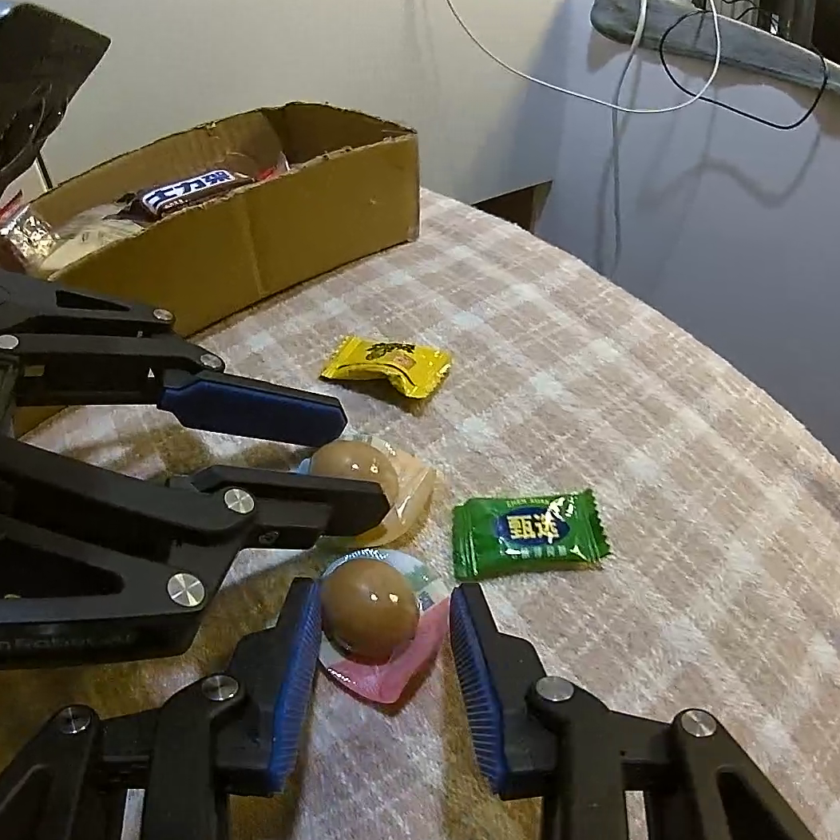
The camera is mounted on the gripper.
Find the true width of the green candy packet at (525, 533). Round it.
Approximately 2 cm.
What's the distance from my viewpoint to the yellow candy packet at (387, 365)? Round it.
Approximately 18 cm.
What is the depth value of the chocolate bar at (192, 190)? Round it.
Approximately 19 cm.
